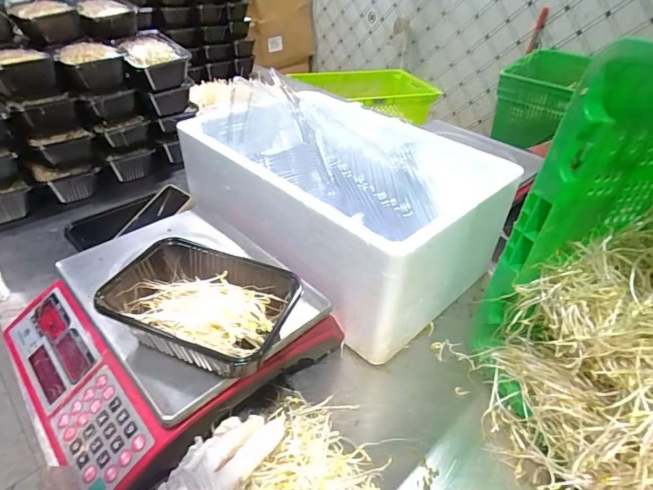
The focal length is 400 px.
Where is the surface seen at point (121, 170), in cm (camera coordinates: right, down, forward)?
(-47.3, -17.2, 92.9)

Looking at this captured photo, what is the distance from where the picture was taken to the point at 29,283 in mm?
671

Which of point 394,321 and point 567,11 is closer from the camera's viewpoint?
point 394,321

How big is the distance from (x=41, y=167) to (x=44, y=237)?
159mm

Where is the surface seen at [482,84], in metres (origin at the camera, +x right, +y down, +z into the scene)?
(0.811, -0.834, 2.097)

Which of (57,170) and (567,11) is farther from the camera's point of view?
(567,11)

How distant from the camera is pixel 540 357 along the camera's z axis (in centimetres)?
50.7

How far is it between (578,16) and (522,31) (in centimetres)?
25.0

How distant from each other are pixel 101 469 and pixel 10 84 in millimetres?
720

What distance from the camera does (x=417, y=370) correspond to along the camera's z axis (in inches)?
21.67

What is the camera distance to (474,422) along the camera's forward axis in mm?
489

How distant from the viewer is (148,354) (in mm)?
420

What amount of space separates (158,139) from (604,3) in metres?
1.738

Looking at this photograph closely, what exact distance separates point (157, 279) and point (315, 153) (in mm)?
337

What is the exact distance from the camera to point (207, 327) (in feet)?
1.342

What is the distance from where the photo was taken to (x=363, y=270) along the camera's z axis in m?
0.478

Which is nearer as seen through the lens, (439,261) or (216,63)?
(439,261)

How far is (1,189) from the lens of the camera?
30.09 inches

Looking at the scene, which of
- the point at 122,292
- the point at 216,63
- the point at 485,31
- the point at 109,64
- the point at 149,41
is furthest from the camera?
the point at 485,31

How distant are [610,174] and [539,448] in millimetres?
303

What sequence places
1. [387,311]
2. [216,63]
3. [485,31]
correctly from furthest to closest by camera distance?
[485,31], [216,63], [387,311]

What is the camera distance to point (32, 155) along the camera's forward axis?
2.612ft

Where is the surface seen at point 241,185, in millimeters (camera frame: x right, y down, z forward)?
(-129, -91, 610)
